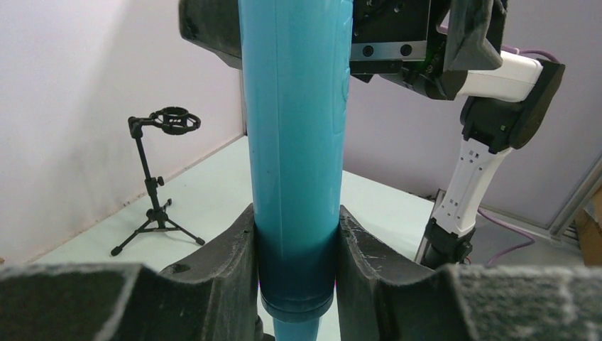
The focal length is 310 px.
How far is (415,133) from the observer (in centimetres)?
88.8

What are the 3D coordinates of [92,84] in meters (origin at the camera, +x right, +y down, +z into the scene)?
(-0.466, -0.190, 0.669)

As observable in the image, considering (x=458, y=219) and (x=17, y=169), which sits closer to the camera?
(x=458, y=219)

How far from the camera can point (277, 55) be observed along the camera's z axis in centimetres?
8.5

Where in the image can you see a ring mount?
(157, 177)

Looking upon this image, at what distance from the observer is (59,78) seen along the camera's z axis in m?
0.612

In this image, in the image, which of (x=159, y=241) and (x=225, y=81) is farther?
(x=225, y=81)

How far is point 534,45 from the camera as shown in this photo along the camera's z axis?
0.671 m

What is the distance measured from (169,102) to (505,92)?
2.613 feet

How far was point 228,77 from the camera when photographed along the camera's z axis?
1.033 meters

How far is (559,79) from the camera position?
0.397 metres

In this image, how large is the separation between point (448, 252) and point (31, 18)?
893mm

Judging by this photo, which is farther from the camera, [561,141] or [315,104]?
[561,141]

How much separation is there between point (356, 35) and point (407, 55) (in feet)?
0.102

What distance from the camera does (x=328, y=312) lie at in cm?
59.1

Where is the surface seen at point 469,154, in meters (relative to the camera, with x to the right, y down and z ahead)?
(0.274, -0.027, 0.500)

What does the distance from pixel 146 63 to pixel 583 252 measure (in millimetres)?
1180

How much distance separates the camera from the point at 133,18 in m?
0.700
